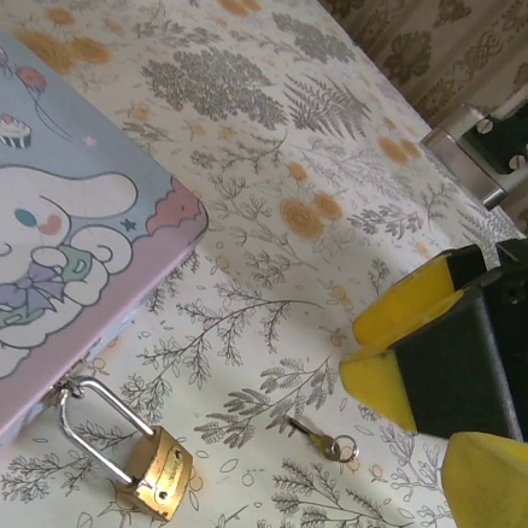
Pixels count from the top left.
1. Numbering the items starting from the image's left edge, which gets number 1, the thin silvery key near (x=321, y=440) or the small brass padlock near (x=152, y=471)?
the small brass padlock
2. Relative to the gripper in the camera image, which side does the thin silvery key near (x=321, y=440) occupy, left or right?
right
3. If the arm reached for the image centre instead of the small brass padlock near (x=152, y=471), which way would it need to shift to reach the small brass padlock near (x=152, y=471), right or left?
left
